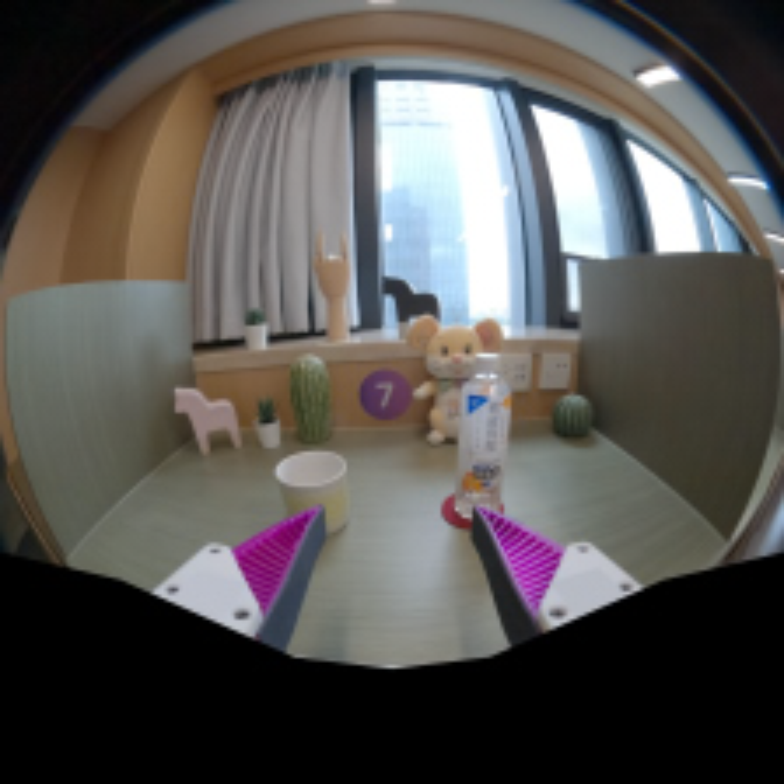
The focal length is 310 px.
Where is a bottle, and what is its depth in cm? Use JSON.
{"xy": [484, 404], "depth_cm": 33.0}
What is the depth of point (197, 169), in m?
0.792
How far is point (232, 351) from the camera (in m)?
0.712
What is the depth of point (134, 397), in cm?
44.4
